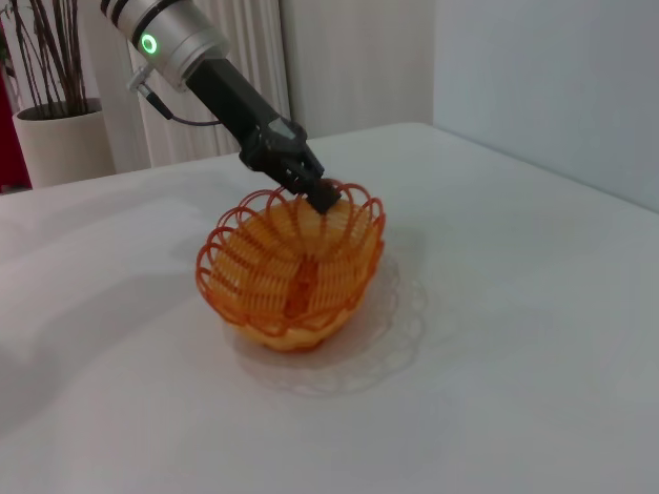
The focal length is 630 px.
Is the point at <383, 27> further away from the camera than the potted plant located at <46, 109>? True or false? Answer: False
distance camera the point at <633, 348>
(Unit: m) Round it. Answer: Around 0.38 meters
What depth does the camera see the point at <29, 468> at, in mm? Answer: Around 327 millimeters
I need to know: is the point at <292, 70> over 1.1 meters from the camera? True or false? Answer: True
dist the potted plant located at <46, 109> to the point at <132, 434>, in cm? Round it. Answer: Around 208 centimeters
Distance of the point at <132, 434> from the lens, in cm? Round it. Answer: Around 34 centimeters
